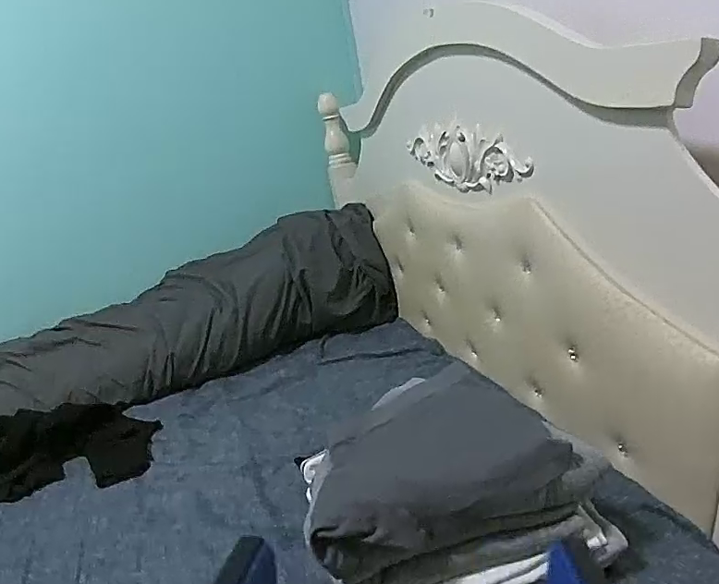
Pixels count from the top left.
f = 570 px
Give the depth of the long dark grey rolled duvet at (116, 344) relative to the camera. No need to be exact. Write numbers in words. forty-nine inches
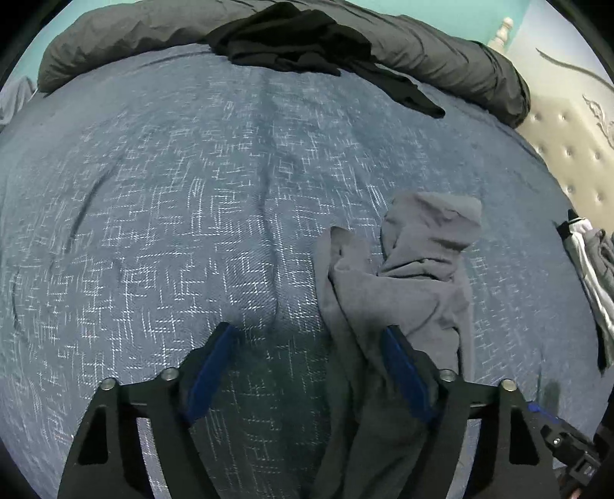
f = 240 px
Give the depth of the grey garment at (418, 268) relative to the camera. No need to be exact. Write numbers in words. five inches
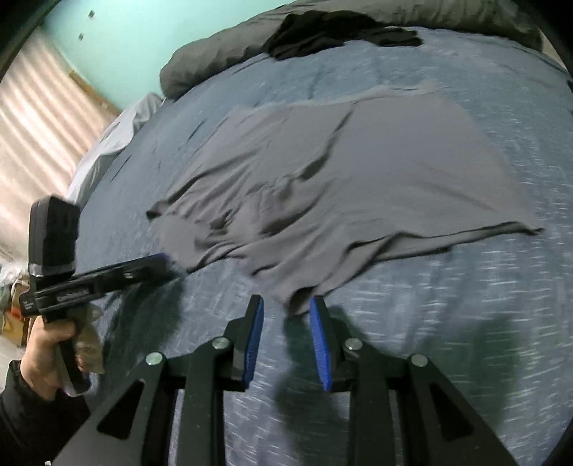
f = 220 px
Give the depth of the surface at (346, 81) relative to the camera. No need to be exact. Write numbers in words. ten inches
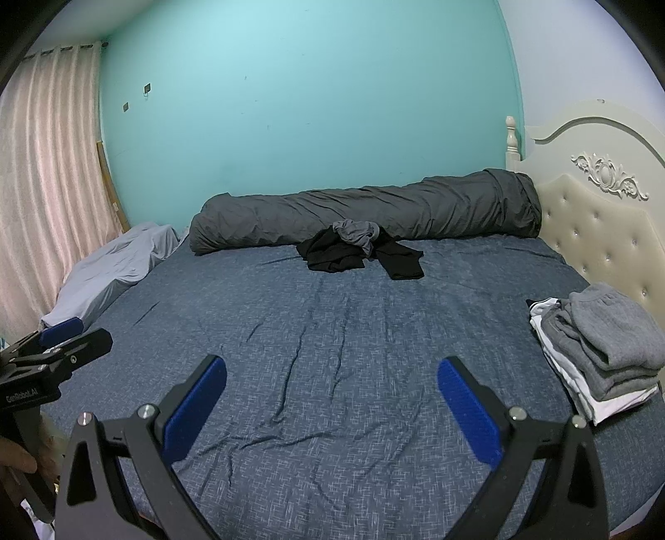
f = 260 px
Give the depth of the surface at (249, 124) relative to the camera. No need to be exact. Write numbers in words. forty-five inches
